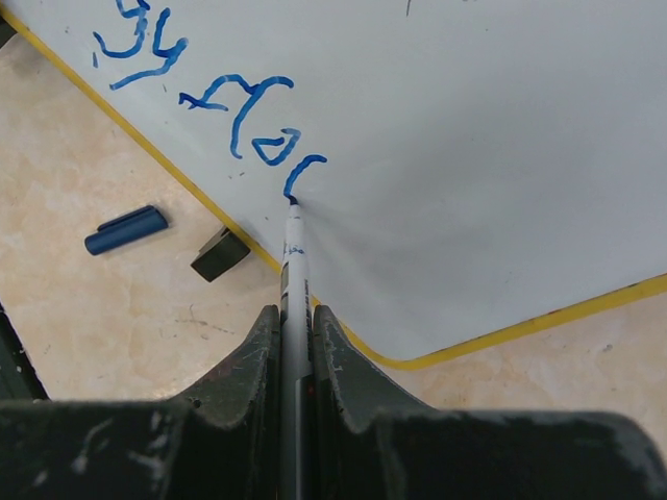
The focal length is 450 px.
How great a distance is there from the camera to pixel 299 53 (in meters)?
0.14

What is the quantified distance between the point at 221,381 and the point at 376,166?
3.86 inches

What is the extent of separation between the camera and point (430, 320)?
0.624 feet

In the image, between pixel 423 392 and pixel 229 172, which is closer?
pixel 229 172

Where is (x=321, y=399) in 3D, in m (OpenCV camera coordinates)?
(-0.002, 0.024, 0.073)

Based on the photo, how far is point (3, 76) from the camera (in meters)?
0.22

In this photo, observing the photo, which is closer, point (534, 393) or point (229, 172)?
point (229, 172)

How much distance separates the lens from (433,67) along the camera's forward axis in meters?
0.13

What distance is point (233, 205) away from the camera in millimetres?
202

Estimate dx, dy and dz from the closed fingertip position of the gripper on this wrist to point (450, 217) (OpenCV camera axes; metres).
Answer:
(0.050, -0.033, 0.006)

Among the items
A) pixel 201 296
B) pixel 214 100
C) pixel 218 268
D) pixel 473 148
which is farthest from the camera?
pixel 201 296

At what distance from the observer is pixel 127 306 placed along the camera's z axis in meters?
0.24

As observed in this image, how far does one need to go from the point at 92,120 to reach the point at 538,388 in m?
0.29

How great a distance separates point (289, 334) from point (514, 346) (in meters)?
0.19

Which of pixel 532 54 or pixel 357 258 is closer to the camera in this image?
pixel 532 54

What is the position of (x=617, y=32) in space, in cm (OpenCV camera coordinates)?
(6.5, -5.0, 10.5)

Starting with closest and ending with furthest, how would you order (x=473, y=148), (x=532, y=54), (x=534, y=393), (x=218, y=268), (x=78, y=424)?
1. (x=78, y=424)
2. (x=532, y=54)
3. (x=473, y=148)
4. (x=218, y=268)
5. (x=534, y=393)

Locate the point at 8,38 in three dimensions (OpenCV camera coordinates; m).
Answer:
(-0.152, -0.100, 0.203)

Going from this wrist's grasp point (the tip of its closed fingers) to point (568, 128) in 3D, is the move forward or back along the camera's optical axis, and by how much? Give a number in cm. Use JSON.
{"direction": "back", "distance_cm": 2.7}

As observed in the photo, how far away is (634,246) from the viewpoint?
0.440 ft

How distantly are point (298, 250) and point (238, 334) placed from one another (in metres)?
0.10

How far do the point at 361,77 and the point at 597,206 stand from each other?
79 millimetres

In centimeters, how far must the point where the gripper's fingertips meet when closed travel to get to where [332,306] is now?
6.7

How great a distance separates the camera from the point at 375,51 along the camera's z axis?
132 mm

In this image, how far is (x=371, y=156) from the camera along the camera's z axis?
0.506ft

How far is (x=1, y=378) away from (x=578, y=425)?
0.939 feet

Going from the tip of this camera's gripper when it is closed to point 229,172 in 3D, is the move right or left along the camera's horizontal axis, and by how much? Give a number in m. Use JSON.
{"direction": "left", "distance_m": 0.034}
